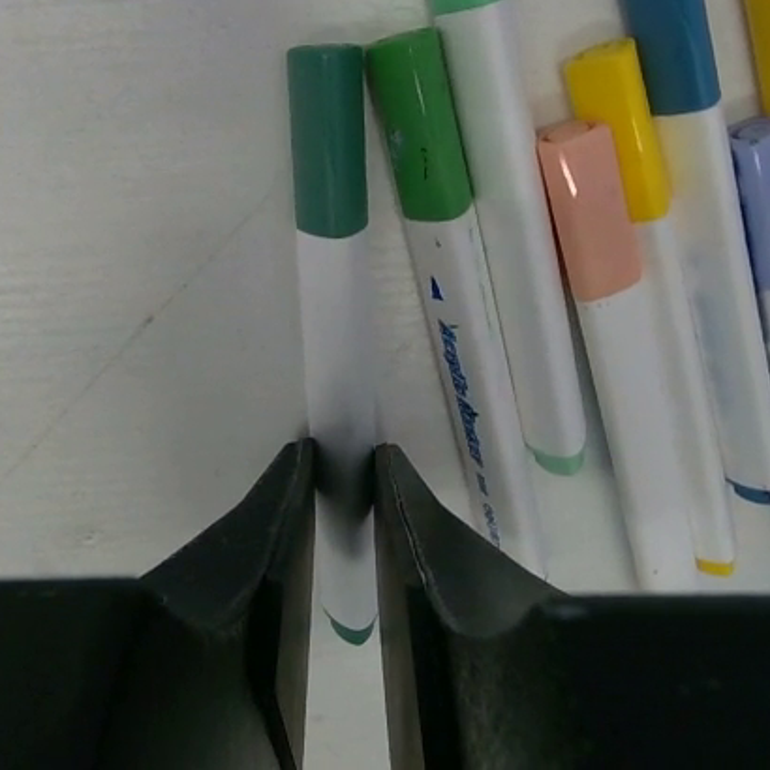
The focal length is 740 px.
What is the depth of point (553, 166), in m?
0.128
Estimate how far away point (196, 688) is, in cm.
4.8
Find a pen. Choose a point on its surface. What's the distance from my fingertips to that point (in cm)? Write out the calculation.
Where the fingertips would meet: at (342, 420), depth ≈ 14.9 cm
Pen: at (323, 74), depth ≈ 11.6 cm
Forward = object depth - fingertip depth = 11.6 - 14.9 = -3.3 cm
Right of the fingertips ≈ -0.3 cm
Down from the fingertips ≈ -5.8 cm
Total distance = √(forward² + right² + down²) = √((-3.3)² + (-0.3)² + (-5.8)²) = 6.7 cm
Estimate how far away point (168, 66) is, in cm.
12.2
